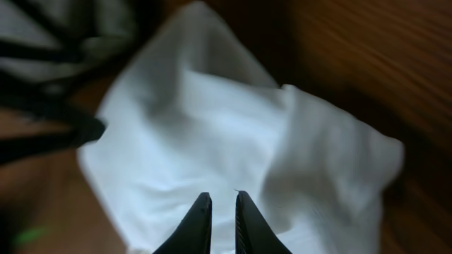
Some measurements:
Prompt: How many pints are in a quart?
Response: There are two pints in a quart.

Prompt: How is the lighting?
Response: Dim, with dark shadows

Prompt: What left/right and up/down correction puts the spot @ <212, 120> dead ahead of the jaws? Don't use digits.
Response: one centimetre to the left, zero centimetres up

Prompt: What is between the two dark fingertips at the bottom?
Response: Nothing clearly gripped; pale cloth is visible behind

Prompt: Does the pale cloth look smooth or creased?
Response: The pale cloth looks creased, with soft folds across it.

